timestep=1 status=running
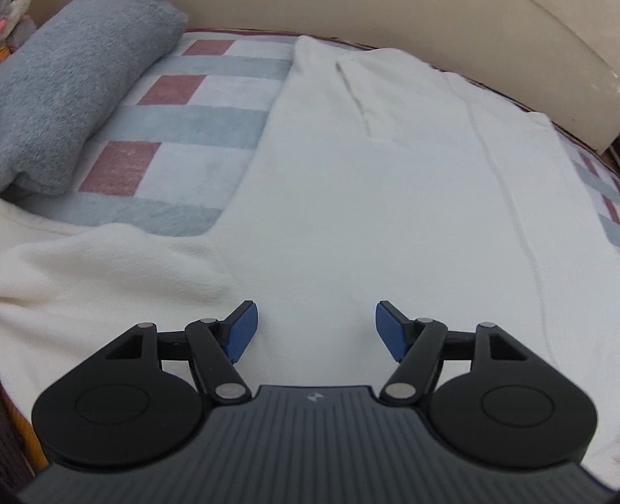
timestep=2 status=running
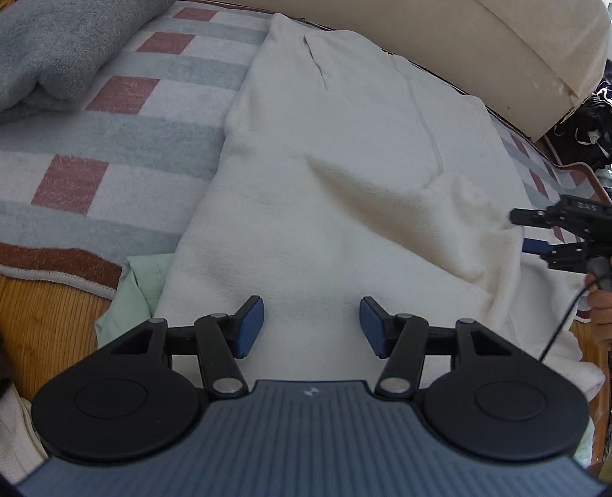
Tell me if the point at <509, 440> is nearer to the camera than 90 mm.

Yes

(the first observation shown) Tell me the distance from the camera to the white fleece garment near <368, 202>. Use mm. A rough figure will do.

222

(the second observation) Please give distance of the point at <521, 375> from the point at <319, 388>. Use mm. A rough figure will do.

55

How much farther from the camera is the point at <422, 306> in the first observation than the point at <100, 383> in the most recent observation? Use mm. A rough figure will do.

135

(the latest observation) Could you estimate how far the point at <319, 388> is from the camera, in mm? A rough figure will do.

61

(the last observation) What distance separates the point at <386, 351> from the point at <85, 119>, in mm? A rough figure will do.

306

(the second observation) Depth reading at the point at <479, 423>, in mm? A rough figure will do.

44

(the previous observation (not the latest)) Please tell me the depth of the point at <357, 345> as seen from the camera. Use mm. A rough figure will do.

168

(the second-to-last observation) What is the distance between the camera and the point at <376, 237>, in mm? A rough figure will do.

207

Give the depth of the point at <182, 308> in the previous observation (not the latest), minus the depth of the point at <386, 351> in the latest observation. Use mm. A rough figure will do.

62

